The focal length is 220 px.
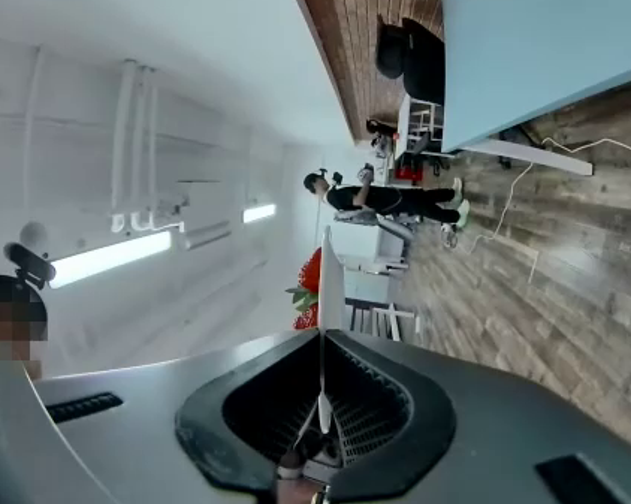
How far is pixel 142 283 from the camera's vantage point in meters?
2.165

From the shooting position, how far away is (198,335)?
10.402ft

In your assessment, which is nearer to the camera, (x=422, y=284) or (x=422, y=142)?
(x=422, y=142)

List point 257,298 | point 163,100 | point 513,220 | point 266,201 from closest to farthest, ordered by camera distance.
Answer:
point 513,220, point 163,100, point 266,201, point 257,298

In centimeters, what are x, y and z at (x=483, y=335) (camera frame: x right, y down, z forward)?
(125.1, 67.2, 145.5)

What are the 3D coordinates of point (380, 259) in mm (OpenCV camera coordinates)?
(1287, 165, 4416)

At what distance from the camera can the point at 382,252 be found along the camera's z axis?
14.391 feet

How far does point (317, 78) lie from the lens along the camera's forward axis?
1455 millimetres

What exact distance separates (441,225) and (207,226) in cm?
275.6

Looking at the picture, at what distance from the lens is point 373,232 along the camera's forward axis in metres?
4.308

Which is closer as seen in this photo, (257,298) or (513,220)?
(513,220)

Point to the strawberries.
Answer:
[307,280]

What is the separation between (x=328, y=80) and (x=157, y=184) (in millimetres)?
1887

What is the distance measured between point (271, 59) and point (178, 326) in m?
3.202

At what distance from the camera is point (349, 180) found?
4224 mm

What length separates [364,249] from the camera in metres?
4.478

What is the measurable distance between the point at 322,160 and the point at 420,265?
268.7cm

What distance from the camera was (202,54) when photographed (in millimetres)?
1095
